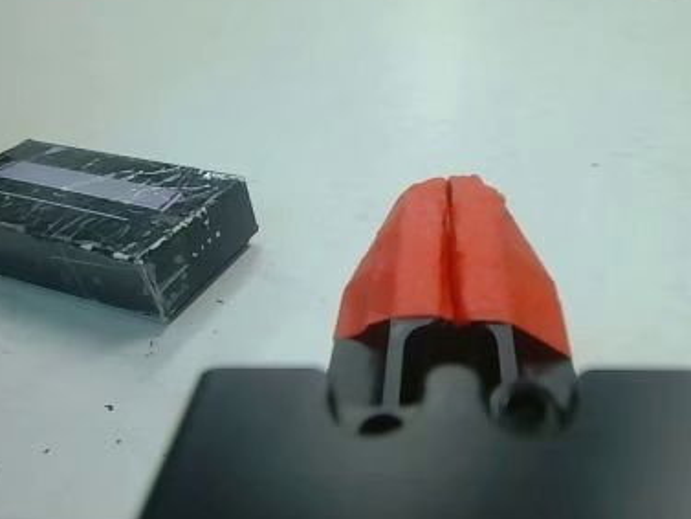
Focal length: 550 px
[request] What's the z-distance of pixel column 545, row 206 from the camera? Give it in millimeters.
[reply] 236 millimeters.
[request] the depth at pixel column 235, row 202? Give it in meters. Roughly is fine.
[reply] 0.22 meters.
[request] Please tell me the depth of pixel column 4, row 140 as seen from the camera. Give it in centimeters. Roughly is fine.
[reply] 32 centimeters.
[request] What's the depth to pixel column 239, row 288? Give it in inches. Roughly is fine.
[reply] 8 inches.
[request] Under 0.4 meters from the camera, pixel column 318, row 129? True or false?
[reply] True.
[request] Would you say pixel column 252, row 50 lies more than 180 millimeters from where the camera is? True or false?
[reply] True.
